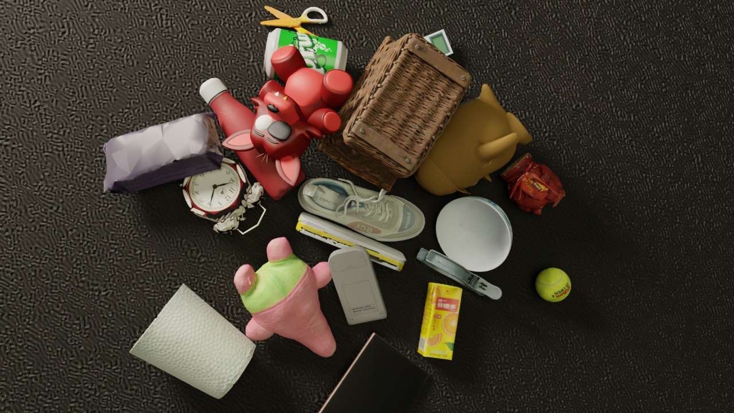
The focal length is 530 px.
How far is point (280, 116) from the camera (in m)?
0.796
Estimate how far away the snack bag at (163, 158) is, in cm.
88.0
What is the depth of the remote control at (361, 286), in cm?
94.1
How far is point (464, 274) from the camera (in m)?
0.985
